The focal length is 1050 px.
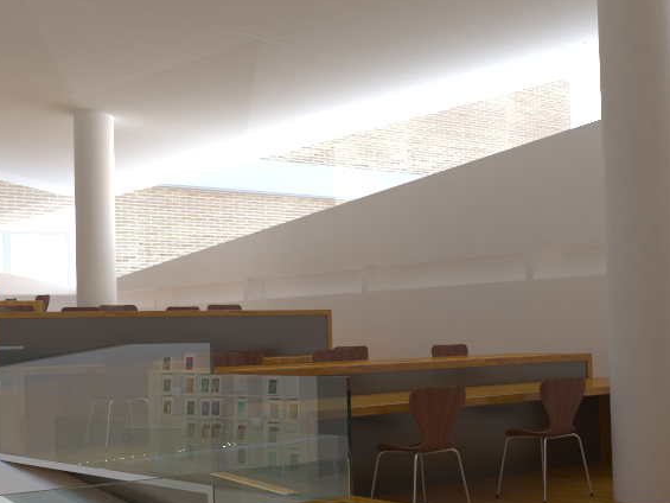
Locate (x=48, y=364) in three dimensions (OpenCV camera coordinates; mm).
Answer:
(-1916, 758, 7028)

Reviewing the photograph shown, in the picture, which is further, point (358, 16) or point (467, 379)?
point (358, 16)

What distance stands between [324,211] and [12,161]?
556cm

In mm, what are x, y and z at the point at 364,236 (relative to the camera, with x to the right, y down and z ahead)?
(299, -146, 10589)

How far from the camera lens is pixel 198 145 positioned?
12724 mm

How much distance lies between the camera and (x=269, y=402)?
528 cm

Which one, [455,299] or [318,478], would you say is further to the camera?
[455,299]

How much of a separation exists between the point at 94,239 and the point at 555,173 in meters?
5.22

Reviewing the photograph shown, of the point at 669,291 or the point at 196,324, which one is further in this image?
the point at 196,324

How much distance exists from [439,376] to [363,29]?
3.04m

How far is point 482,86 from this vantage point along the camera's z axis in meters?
9.51

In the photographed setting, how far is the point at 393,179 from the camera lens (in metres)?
10.4

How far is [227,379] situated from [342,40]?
155 inches

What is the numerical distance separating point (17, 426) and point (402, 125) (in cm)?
484

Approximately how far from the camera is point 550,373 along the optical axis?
7.35 meters

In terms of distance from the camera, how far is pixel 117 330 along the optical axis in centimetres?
843

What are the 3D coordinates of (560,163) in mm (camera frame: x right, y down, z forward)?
(1843, -720, 8612)

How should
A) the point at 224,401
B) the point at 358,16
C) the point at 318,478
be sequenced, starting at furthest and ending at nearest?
the point at 358,16 → the point at 224,401 → the point at 318,478

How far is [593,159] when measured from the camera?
27.4ft

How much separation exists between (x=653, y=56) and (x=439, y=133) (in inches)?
166

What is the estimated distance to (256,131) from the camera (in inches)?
466

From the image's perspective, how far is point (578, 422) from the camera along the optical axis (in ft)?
24.3

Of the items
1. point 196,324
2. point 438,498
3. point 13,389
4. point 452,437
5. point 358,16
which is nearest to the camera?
point 438,498
